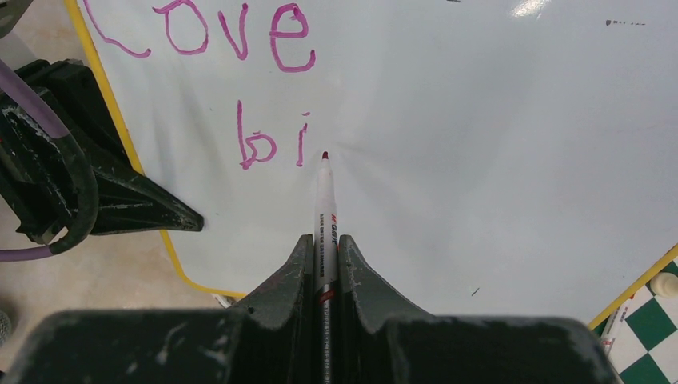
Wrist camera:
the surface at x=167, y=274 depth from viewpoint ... 33.1 centimeters
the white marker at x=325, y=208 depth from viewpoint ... 15.3 centimeters
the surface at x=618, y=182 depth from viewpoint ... 19.2 centimeters
